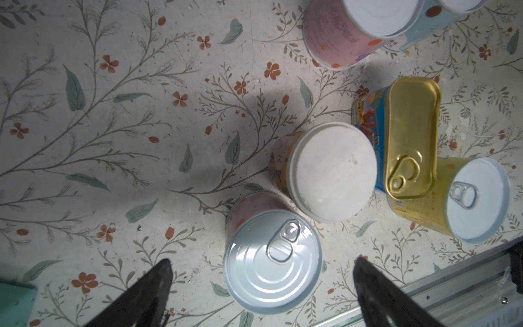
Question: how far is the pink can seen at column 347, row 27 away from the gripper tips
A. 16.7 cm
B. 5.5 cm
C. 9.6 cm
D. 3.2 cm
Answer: A. 16.7 cm

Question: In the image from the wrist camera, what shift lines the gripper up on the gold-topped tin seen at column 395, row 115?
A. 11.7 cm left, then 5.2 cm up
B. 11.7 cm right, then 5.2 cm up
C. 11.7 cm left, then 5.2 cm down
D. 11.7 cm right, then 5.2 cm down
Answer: B. 11.7 cm right, then 5.2 cm up

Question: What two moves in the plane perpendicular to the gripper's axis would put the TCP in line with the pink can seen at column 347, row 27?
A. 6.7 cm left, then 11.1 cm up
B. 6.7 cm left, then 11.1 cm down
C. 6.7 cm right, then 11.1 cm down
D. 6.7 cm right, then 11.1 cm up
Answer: D. 6.7 cm right, then 11.1 cm up

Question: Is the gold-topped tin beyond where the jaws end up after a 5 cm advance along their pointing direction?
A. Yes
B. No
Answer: A. Yes

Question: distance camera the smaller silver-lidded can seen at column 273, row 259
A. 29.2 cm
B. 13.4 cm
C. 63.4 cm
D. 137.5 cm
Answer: B. 13.4 cm

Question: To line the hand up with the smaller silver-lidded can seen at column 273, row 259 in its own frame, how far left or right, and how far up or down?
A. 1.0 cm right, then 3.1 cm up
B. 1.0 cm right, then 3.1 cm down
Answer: B. 1.0 cm right, then 3.1 cm down

